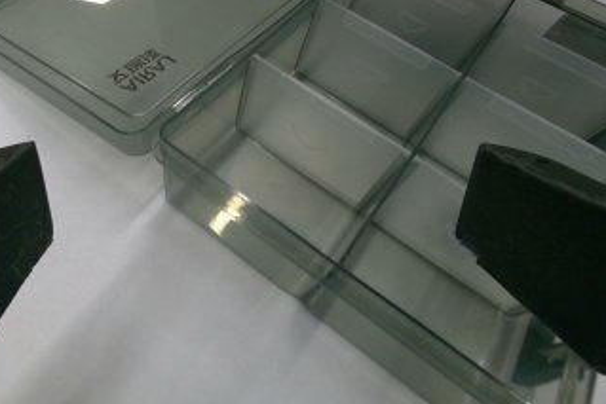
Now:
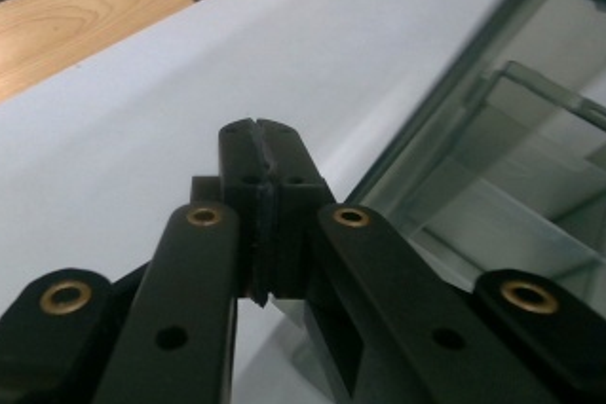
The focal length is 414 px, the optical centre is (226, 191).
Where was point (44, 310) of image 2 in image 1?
on the gripper
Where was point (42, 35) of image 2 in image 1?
out of view
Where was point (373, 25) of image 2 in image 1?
out of view
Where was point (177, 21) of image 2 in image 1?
out of view
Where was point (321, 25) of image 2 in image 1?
out of view
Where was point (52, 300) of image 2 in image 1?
on the gripper
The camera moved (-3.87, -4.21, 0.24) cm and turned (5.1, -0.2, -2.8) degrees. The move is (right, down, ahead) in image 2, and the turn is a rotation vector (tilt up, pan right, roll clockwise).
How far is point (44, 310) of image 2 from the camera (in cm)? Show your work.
Same point in image 1: it moves with the camera, so can't triangulate
Estimated depth: about 6.1 cm
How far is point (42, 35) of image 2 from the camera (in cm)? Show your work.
Same point in image 1: out of view, so can't triangulate
Estimated depth: about 26.6 cm
